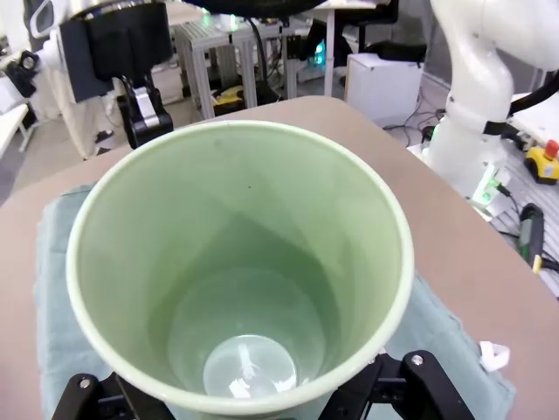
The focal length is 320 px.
Question: What depth does the camera see the spot at pixel 159,23 at? Answer in a sentence.
Answer: The camera sees the spot at pixel 159,23 at a depth of 19.5 centimeters.

Question: how much behind the spot at pixel 291,374 is the spot at pixel 522,288
Answer in a sentence.
Answer: The spot at pixel 522,288 sits deeper in the scene than the spot at pixel 291,374, by 8.2 centimeters.

Question: Is it the case that the spot at pixel 538,299 is closer to the camera than the spot at pixel 423,192? Yes or no?
Answer: yes

